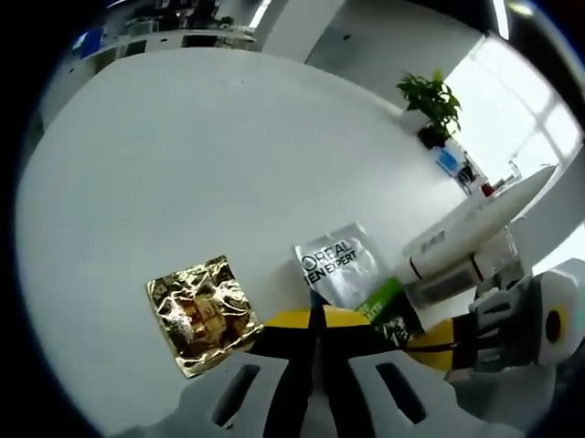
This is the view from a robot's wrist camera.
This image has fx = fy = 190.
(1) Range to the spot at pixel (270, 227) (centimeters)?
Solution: 15.2cm
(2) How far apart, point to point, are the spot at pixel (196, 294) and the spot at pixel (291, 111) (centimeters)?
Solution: 30.8cm
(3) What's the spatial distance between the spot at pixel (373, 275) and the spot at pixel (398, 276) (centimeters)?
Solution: 2.7cm
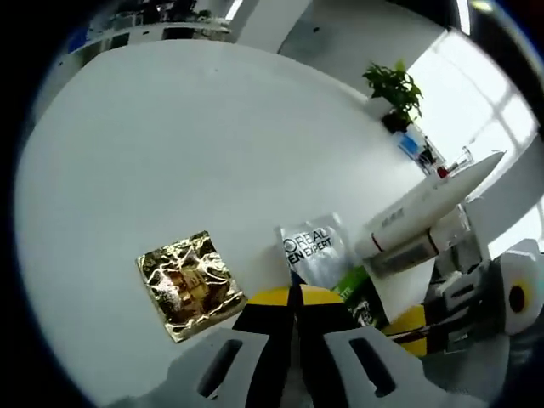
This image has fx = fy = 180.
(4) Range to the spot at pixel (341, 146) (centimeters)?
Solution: 32.3cm
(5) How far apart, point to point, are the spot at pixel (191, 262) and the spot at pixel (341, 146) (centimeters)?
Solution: 31.5cm
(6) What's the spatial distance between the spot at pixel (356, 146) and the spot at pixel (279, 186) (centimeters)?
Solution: 26.5cm
